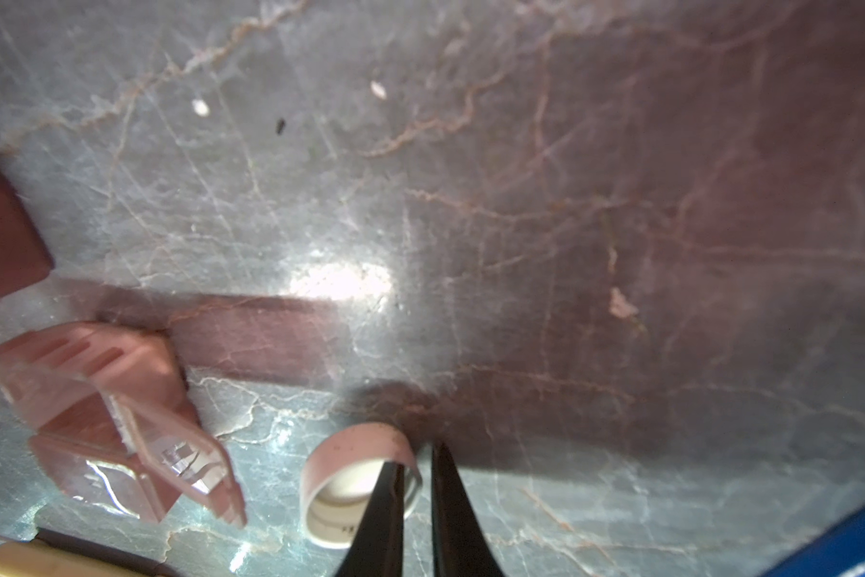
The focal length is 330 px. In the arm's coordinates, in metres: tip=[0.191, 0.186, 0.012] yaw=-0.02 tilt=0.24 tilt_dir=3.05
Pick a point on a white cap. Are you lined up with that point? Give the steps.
White cap: pixel (340, 471)
Spot straight below the gripper: (410, 465)
Error right in the picture ≈ -0.017 m
Error up in the picture ≈ 0.007 m
Picture right, in the arm's axes = (cos(yaw), sin(yaw)) = (cos(-0.02), sin(-0.02)) = (1.000, -0.020)
Picture up, in the arm's axes = (-sin(yaw), cos(yaw)) = (0.020, 1.000)
Move = error right * picture right + error up * picture up = -0.017 * (1.000, -0.020) + 0.007 * (0.020, 1.000) = (-0.017, 0.007) m
New position = tip + move = (0.191, 0.186) + (-0.017, 0.007) = (0.174, 0.193) m
Length of the move = sqrt((-0.017)^2 + 0.007^2) = 0.018 m
Lined up (within 0.02 m)? 0.018 < 0.02, so yes
